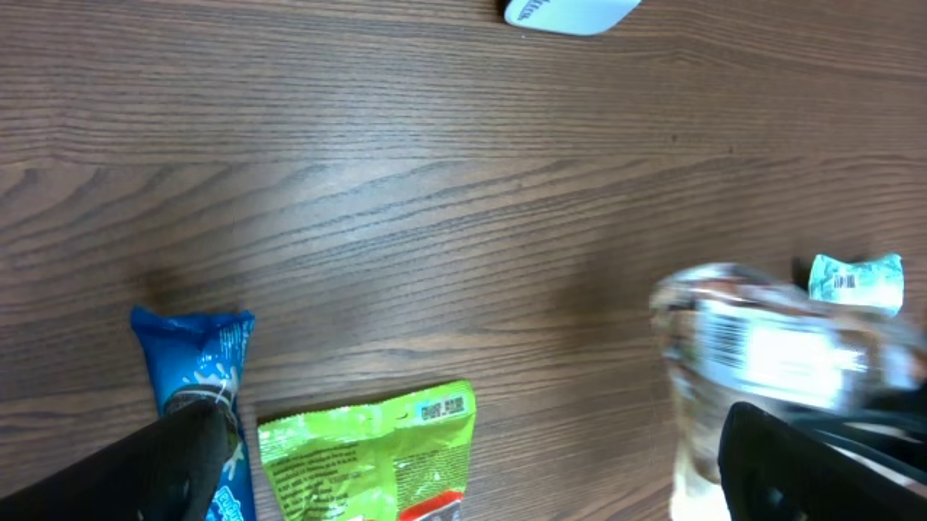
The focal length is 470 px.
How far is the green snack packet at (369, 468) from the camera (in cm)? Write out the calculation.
Actual size ≈ 13.3 cm
Edge pixels: (273, 489), (470, 448)
Apparent size = sqrt((470 - 273)^2 + (489 - 448)^2) = 201 px
Distance = focal length * actual size / apparent size = 470 * 13.3 / 201 = 31.1 cm
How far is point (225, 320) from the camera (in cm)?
26.4
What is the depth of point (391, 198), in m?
0.315
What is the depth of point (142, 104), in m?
0.260
